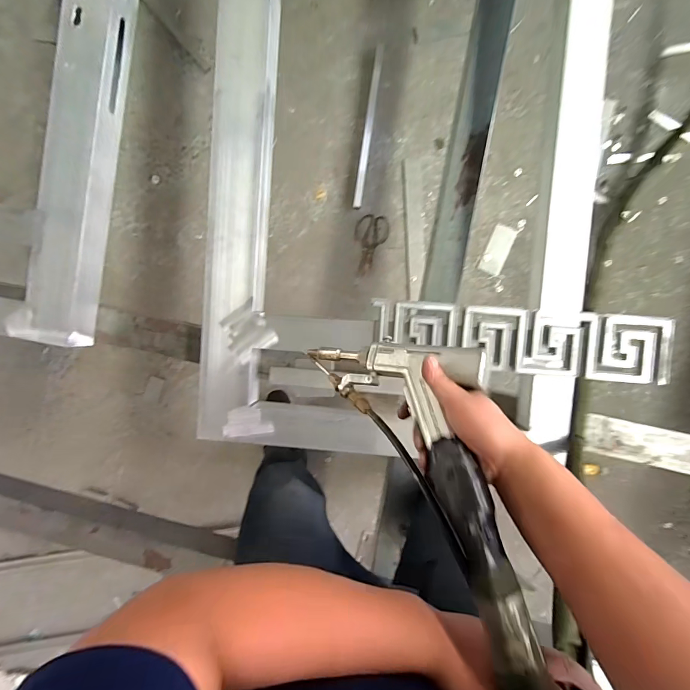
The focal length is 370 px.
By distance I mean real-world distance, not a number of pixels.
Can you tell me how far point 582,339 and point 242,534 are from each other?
2.349 feet

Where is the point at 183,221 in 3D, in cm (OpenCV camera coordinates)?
(-54.2, -41.6, 124.4)

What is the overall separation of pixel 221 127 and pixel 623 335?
0.85 m

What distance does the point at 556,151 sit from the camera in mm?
673

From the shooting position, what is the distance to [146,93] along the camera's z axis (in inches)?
48.32

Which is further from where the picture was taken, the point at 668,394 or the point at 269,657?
the point at 668,394

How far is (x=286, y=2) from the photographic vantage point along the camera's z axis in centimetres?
120.4

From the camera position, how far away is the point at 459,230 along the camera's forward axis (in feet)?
2.73

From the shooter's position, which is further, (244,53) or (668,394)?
(668,394)

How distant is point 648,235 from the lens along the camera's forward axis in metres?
1.15

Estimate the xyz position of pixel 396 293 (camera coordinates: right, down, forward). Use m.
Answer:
(0.167, -0.165, 1.194)

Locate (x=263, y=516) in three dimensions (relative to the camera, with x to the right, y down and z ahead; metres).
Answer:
(-0.150, 0.315, 0.680)

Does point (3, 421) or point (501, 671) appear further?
point (3, 421)

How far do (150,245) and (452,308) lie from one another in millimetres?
1064

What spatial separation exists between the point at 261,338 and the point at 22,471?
1.18m

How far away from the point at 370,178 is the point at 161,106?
0.74 meters

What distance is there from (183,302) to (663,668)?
1299 mm

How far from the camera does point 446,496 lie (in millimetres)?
341

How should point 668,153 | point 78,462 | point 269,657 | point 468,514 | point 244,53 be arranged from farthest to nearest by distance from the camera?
point 78,462 → point 668,153 → point 244,53 → point 468,514 → point 269,657

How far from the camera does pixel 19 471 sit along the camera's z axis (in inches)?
49.98

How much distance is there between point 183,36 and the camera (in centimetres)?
123.3

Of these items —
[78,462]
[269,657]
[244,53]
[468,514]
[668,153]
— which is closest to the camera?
[269,657]

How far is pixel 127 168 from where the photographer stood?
4.135 feet
